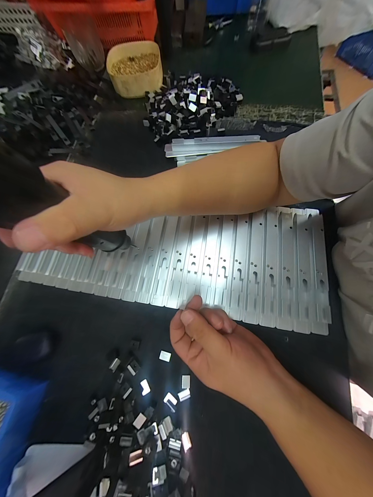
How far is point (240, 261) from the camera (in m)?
0.274
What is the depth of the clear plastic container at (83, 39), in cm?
44.4
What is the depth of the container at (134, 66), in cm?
43.7
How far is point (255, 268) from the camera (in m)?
0.274
